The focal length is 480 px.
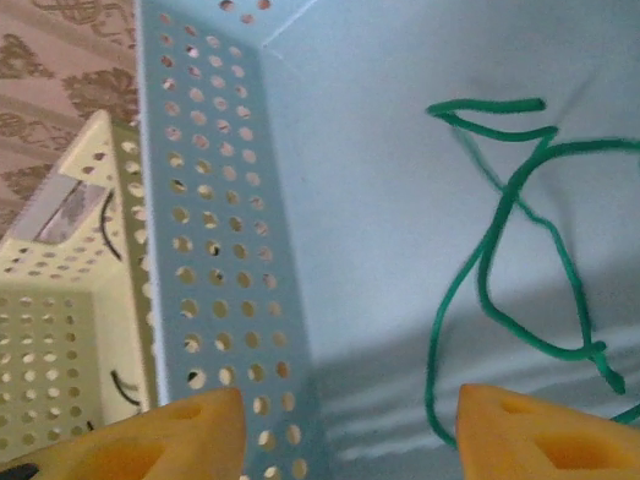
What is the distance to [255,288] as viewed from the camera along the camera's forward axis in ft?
0.779

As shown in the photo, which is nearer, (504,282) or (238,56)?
(504,282)

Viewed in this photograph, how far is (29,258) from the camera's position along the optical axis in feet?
1.172

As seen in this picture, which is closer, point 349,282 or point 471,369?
point 471,369

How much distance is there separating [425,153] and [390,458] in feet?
0.449

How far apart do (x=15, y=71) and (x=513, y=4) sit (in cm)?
36.7

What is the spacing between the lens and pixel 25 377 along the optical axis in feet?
1.181

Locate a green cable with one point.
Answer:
(485,267)

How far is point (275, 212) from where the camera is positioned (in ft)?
0.875

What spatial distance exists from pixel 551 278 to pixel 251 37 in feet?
0.741

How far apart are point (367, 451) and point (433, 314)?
0.232 ft

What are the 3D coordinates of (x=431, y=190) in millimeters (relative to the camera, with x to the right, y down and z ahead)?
(50, -22, 213)

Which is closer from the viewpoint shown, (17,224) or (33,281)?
(17,224)

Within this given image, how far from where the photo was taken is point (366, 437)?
0.219 m

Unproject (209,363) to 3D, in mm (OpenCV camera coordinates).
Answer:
(-46, 52, 204)

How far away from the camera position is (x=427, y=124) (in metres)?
0.219

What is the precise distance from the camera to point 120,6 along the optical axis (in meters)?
0.352

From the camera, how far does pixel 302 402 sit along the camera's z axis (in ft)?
0.760
